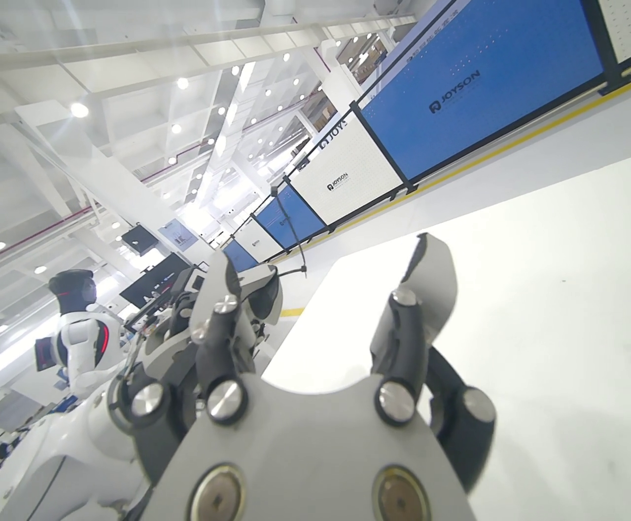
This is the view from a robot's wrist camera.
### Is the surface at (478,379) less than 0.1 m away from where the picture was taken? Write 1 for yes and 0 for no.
0

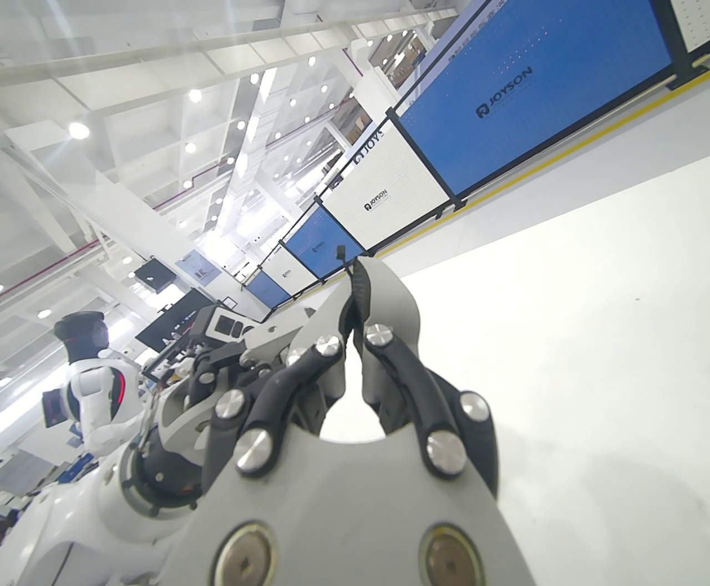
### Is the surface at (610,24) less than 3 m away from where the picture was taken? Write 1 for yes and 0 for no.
1

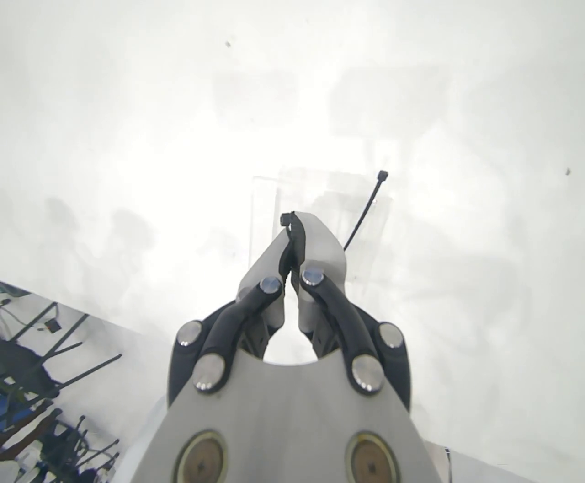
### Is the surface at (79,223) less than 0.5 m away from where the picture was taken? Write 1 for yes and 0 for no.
1

